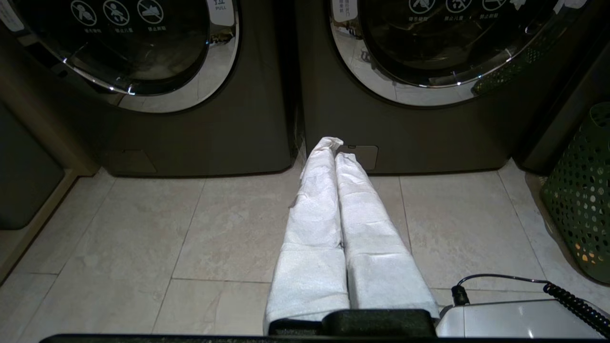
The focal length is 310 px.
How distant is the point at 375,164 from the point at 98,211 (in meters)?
0.97

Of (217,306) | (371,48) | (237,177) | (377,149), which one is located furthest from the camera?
(237,177)

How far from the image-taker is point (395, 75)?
2.554 ft

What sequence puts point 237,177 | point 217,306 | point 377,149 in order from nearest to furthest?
point 217,306 < point 377,149 < point 237,177

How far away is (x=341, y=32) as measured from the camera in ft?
2.30

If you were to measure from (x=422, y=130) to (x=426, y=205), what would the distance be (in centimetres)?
25.0

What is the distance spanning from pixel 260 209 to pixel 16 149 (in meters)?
0.74

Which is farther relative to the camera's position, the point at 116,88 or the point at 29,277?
the point at 29,277

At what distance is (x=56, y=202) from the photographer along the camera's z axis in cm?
108.2

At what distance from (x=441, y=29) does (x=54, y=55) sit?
0.91m

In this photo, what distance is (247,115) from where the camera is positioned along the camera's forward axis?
898 mm

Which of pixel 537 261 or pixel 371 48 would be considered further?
pixel 537 261

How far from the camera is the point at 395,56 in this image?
0.75m

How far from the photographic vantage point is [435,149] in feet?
3.19

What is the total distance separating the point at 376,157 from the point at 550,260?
0.56m

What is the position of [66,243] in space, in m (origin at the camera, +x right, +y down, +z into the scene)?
(-0.773, 0.221, 1.009)

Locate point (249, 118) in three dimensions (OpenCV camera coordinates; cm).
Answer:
(-15.7, -16.7, 90.5)

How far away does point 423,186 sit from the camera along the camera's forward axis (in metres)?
1.05

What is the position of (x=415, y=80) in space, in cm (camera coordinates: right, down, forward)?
(28.6, -24.4, 78.8)

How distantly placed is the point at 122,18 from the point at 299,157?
2.184 ft

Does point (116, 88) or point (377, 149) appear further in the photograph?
point (377, 149)

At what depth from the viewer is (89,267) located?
37.29 inches

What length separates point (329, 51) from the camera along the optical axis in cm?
74.2
